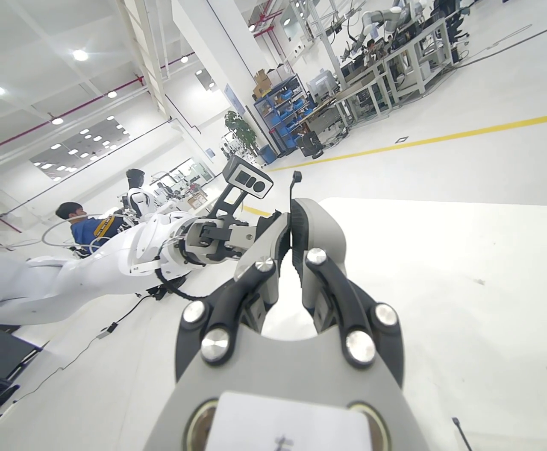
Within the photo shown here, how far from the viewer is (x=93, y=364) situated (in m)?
2.086

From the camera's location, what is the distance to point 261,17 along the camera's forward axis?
5681mm

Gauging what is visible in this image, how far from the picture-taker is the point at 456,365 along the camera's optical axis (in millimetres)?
230

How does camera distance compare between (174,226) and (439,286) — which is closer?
(174,226)

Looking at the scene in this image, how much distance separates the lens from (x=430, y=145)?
1.873m

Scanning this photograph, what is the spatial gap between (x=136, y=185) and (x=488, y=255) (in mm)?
3168

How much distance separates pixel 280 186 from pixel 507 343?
3287 mm

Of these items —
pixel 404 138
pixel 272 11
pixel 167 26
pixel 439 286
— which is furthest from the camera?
pixel 272 11

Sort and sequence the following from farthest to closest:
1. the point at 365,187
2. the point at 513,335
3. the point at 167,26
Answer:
the point at 167,26 → the point at 365,187 → the point at 513,335

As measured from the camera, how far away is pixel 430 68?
9.810ft

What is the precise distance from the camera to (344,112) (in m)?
3.796

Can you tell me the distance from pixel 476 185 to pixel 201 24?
17.860 feet

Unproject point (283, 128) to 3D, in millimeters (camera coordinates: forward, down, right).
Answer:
(4668, -2032, -146)

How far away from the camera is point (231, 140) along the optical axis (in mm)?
6313

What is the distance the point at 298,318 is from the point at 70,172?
8076 mm

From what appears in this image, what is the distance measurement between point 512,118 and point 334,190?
5.011ft

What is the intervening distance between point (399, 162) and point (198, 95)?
684.3cm

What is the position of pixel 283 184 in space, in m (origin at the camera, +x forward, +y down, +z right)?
(3.453, -0.481, -0.122)

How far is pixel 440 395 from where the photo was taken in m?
0.218

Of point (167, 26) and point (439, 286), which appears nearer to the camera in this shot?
point (439, 286)

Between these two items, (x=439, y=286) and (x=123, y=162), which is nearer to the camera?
(x=439, y=286)

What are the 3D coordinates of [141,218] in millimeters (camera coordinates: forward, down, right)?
(2293, 91, -1795)

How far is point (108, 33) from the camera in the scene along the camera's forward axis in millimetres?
4407
